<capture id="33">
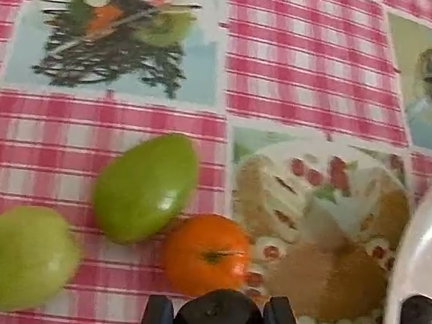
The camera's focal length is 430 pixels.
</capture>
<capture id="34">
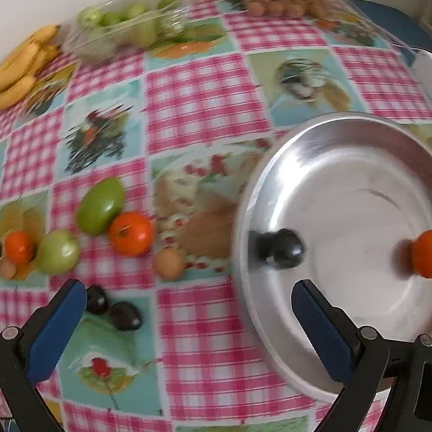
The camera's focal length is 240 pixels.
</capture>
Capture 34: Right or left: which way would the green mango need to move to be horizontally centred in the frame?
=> Right
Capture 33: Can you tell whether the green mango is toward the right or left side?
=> Left
